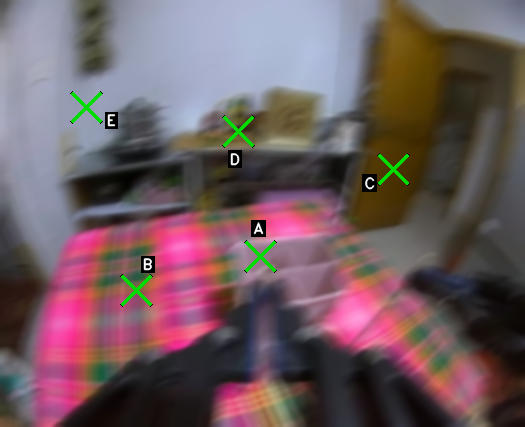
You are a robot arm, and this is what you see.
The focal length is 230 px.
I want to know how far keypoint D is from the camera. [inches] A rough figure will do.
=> It's roughly 58 inches from the lens.
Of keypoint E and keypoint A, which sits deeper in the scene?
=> Keypoint E sits farther back.
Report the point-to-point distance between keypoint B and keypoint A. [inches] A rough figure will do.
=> They're about 10 inches apart.
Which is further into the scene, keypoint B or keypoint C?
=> Keypoint C is further.
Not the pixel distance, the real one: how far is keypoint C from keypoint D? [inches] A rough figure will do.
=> Roughly 47 inches.
